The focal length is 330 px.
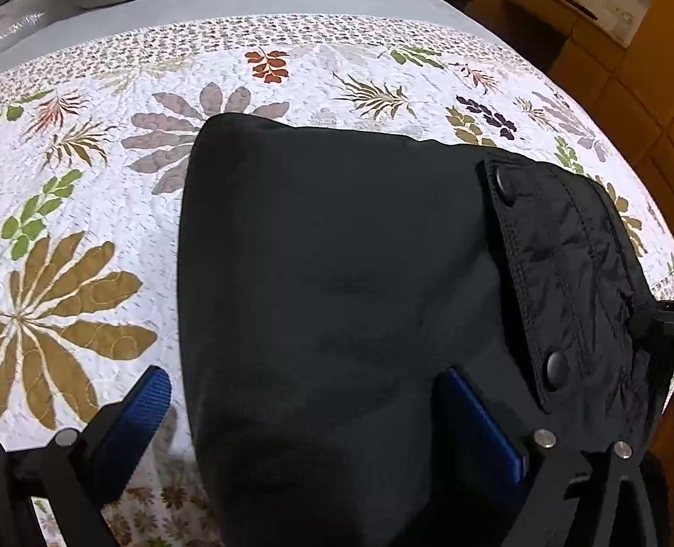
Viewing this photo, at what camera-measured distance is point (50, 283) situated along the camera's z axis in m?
0.156

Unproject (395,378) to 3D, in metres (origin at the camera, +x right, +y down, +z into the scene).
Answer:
(0.019, 0.034, 0.102)

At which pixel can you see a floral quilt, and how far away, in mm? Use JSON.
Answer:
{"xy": [52, 228], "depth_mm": 177}

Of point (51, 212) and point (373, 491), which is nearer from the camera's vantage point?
point (373, 491)

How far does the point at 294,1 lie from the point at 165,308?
68.9cm

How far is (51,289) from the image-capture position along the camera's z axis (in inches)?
6.06

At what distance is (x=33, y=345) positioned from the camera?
131 millimetres

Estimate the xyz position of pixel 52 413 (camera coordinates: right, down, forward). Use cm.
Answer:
(-15.4, 7.7, 11.7)

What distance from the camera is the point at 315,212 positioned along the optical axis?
11.5 cm

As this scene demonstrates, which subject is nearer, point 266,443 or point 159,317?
point 266,443

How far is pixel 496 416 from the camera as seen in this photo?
78 mm

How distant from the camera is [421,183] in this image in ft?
0.422

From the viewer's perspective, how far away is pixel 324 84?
336 mm

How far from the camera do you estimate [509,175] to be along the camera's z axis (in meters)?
0.137

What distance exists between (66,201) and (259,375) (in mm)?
233

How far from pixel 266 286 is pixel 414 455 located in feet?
0.239

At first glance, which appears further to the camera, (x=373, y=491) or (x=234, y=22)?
(x=234, y=22)
